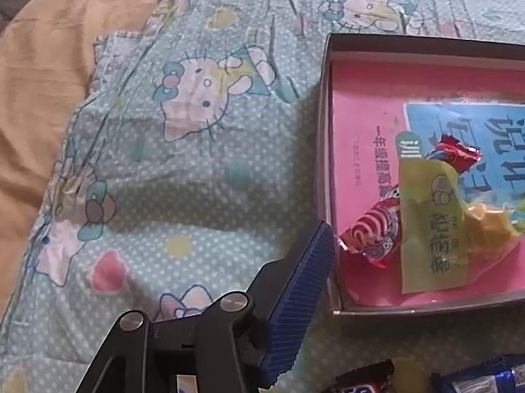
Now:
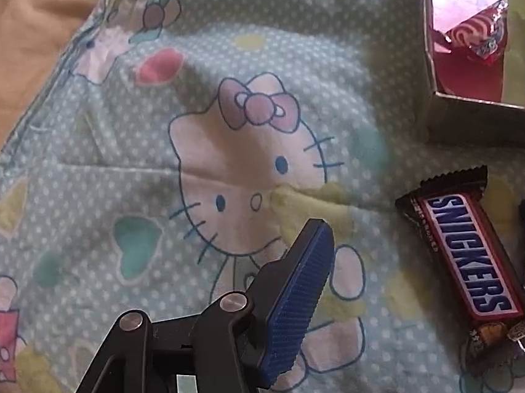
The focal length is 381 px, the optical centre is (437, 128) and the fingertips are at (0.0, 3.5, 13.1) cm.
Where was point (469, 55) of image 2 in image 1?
[366, 259]
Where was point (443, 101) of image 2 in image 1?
[343, 316]
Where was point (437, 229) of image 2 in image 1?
out of view
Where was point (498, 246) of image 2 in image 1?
out of view
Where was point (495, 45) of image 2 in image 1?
[389, 243]
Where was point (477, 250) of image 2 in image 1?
out of view
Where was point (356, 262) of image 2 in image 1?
out of view
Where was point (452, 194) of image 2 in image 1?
[363, 384]
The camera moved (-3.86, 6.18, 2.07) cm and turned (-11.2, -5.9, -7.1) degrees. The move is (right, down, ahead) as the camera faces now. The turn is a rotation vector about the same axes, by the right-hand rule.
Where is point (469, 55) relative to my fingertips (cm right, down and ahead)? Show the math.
In image 1: (366, 259)
Lens distortion: small
Corrected for the turn = (366, 259) rotated by (11.2, 5.9, 7.1) degrees = (398, 172)
Parallax in y = 172 - 55 = 117 px
Pixels from centre = 172 - 128 = 44 px
Depth = (focal length * move down - pixels from centre * move ahead) / parallax = (381 * 6.18 - 44 * 2.07) / 117 = (2354.58 - 91.08) / 117 = 2263.5 / 117 = 19.3 cm
Right of the camera = (x - centre x) * depth / focal length = (469 - 437) * 19.3 / 381 = 1.6 cm
Down from the camera = (y - centre y) * depth / focal length = (55 - 128) * 19.3 / 381 = -3.7 cm
From the fingertips = (right, down, depth) - fingertips = (1.6, -3.7, 19.3) - (0.0, 3.5, 13.1) = (1.6, -7.2, 6.2) cm
Is that point where the fingertips would close? no
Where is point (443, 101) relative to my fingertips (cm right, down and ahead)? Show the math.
In image 1: (343, 316)
Lens distortion: too large to triangulate
Estimated depth ≈ 15.8 cm
Right of the camera = (x - centre x) * depth / focal length = (443 - 437) * 15.8 / 381 = 0.2 cm
Down from the camera = (y - centre y) * depth / focal length = (101 - 128) * 15.8 / 381 = -1.1 cm
From the fingertips = (right, down, depth) - fingertips = (0.2, -1.1, 15.8) - (0.0, 3.5, 13.1) = (0.2, -4.6, 2.7) cm
Is that point where the fingertips would close? no
